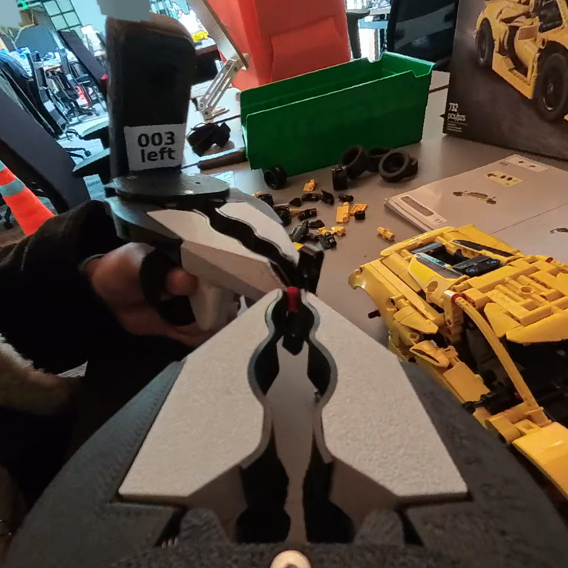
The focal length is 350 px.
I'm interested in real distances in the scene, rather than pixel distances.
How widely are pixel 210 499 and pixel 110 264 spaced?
0.716 feet

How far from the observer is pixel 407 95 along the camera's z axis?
0.56 metres

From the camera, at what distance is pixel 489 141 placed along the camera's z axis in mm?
534

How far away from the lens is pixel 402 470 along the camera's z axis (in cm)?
6.2

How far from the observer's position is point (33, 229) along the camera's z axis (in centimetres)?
210.4

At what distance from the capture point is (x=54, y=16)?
16.527 feet

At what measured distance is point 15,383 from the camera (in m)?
0.24

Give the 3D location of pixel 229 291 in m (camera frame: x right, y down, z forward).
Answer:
(-0.028, 0.007, 0.186)

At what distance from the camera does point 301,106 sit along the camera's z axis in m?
0.55

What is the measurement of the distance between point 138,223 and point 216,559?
0.17 m

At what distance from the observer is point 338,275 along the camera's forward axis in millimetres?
364

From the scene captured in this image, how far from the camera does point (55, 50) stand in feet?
15.56

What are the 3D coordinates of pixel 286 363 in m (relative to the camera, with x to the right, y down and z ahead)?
(0.002, 0.069, 0.281)

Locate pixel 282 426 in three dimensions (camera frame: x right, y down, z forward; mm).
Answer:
(-1, 102, 234)
